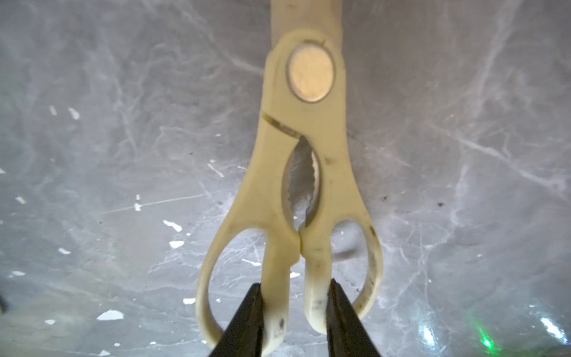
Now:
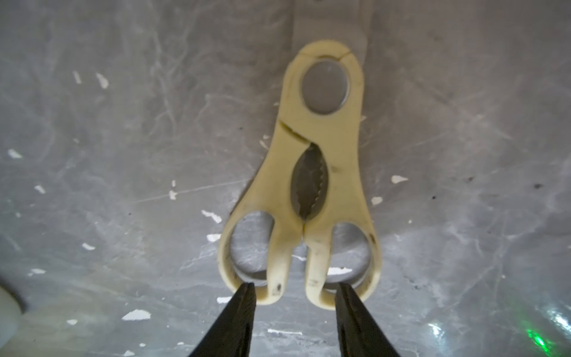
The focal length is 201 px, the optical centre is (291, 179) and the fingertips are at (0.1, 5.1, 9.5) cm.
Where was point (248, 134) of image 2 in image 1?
[197, 158]
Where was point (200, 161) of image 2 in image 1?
[159, 179]
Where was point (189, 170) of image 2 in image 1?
[150, 186]
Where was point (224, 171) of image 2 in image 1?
[181, 188]
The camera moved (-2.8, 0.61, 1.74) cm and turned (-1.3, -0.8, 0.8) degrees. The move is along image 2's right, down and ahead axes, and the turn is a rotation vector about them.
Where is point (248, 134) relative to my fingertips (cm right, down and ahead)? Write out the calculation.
Match in image 1: (197, 158)
Lens distortion: small
Corrected for the turn = (197, 158) rotated by (1.3, 0.8, -0.8) degrees = (200, 155)
Disparity in x = 200 − 248 = -48 px
Pixels from centre = 200 − 291 = -91 px
Depth = (focal length × move right − pixels from centre × move ahead) / disparity = (201 × (-2.8) − (-91) × 1.74) / (-48) = (-562.8 − (-158.34)) / (-48) = -404.46 / (-48) = 8.4 cm
Right of the camera = (x − centre x) × depth / focal length = (248 − 291) × 8.4 / 201 = -1.8 cm
Down from the camera = (y − centre y) × depth / focal length = (134 − 179) × 8.4 / 201 = -1.9 cm
Offset = (right, down, depth) − fingertips = (-1.8, -1.9, 8.4) − (0.1, 5.1, 9.5) = (-1.9, -7.0, -1.1) cm
Is that point where the fingertips would close? no
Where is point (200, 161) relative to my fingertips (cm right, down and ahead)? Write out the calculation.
Match in image 1: (159, 179)
Lens distortion: small
Corrected for the turn = (159, 179) rotated by (1.3, 0.8, -0.8) degrees = (163, 176)
Disparity in x = 163 − 200 = -37 px
Pixels from centre = 163 − 291 = -128 px
Depth = (focal length × move right − pixels from centre × move ahead) / disparity = (201 × (-2.8) − (-128) × 1.74) / (-37) = (-562.8 − (-222.72)) / (-37) = -340.08 / (-37) = 9.2 cm
Right of the camera = (x − centre x) × depth / focal length = (200 − 291) × 9.2 / 201 = -4.2 cm
Down from the camera = (y − centre y) × depth / focal length = (161 − 179) × 9.2 / 201 = -0.8 cm
Offset = (right, down, depth) − fingertips = (-4.2, -0.8, 9.2) − (0.1, 5.1, 9.5) = (-4.3, -5.9, -0.3) cm
Is that point where the fingertips would close? no
